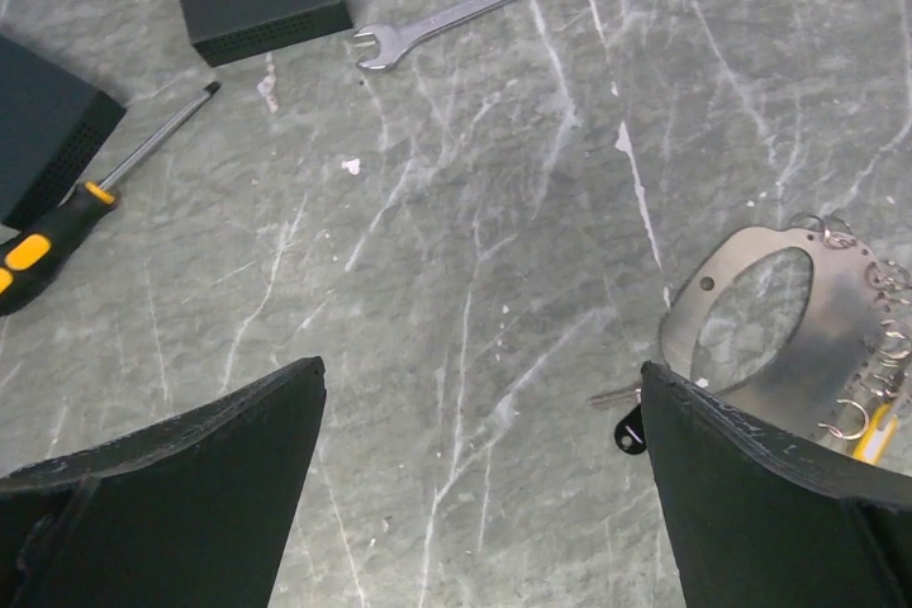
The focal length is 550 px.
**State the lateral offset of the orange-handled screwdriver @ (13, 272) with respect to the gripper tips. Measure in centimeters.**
left 27.8 centimeters

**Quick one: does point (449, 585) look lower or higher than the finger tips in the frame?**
lower

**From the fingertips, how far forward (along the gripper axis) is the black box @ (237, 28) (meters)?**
0.270 meters

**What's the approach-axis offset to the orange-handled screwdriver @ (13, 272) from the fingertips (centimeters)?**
12.9 centimeters

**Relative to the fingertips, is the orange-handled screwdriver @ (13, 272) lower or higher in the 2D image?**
higher

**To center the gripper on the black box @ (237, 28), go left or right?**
left

